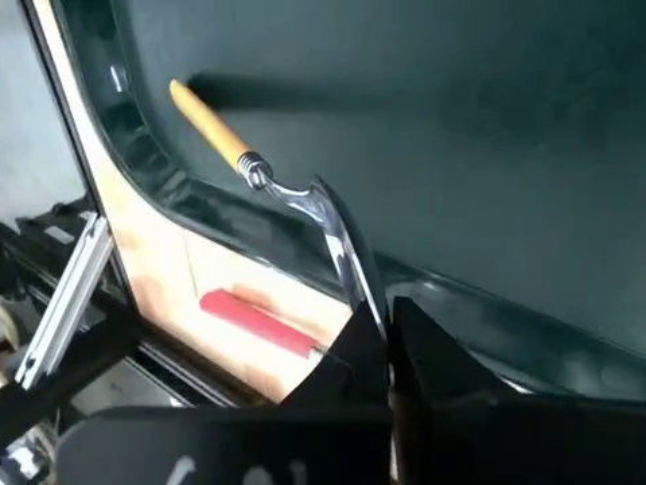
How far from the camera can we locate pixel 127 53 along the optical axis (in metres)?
0.243

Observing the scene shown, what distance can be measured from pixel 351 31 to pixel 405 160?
0.172 feet

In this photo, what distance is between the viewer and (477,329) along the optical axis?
17.9cm

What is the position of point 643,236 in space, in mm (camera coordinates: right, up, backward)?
(103, 2, -136)

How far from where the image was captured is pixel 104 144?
0.263m

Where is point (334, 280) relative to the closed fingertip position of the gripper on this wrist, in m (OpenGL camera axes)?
(-0.007, 0.001, -0.103)

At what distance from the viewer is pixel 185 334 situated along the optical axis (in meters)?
0.398

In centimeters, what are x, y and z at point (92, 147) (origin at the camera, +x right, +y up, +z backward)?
(-17.0, 7.0, -32.3)

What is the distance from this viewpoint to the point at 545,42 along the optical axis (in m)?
0.127

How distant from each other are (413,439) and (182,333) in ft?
1.191

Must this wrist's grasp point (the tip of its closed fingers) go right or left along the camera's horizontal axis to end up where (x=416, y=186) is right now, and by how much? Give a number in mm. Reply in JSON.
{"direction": "right", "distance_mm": 26}

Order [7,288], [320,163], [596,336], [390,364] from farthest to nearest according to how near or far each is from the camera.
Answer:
[7,288]
[320,163]
[596,336]
[390,364]

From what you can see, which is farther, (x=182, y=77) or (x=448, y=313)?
(x=182, y=77)

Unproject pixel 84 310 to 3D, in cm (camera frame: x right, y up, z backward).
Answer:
(-21.3, -6.1, -39.0)

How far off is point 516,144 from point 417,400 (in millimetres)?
110

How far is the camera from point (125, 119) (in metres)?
0.262

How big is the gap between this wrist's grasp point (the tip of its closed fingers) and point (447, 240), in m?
0.086

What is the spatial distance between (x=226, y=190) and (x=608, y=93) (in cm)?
19.0

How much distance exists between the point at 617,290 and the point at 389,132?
0.101 metres

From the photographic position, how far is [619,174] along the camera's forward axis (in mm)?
132

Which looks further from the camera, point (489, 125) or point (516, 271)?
point (516, 271)

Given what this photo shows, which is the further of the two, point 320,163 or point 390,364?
point 320,163

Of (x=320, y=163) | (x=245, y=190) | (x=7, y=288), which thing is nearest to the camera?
(x=320, y=163)

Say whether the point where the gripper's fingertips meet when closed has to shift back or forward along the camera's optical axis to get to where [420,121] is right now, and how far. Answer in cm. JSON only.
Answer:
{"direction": "forward", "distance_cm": 5.4}

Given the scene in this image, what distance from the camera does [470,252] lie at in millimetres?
179

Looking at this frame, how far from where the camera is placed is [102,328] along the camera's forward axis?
0.415m

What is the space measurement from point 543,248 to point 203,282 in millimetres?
242
